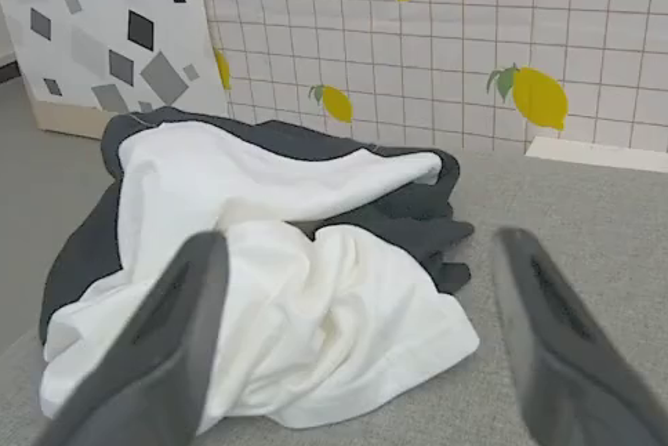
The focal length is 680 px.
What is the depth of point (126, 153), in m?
0.35
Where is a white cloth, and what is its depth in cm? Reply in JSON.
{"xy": [342, 329], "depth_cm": 29.8}
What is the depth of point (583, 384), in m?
0.08
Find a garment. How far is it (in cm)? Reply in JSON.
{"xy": [410, 218], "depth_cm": 37.8}
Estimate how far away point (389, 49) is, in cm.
108.9
